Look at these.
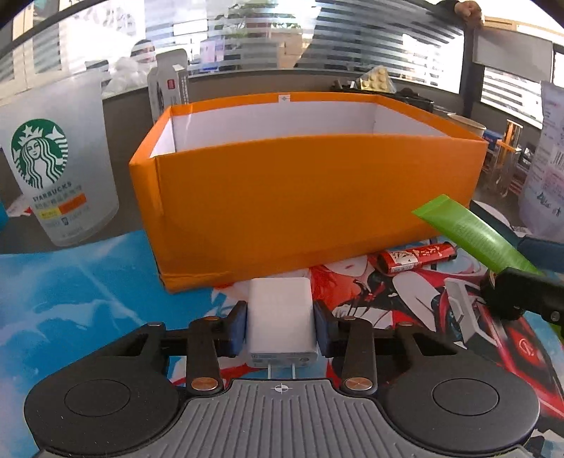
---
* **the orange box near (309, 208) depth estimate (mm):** 165
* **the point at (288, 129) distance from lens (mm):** 321
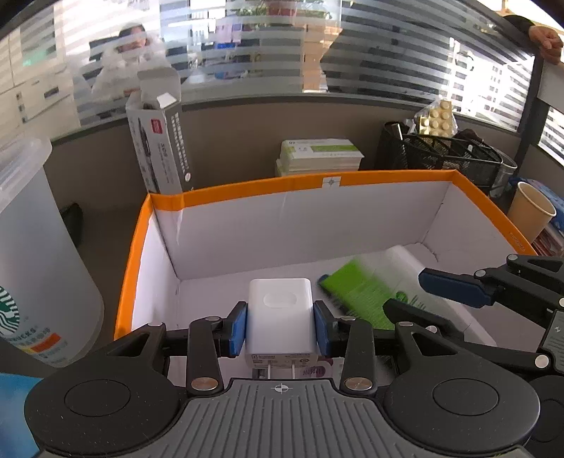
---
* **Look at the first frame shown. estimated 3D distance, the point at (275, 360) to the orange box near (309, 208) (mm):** 94
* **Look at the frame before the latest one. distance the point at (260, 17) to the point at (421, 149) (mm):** 389
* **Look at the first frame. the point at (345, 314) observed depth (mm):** 171
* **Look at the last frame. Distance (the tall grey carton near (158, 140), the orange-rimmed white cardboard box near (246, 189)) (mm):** 130
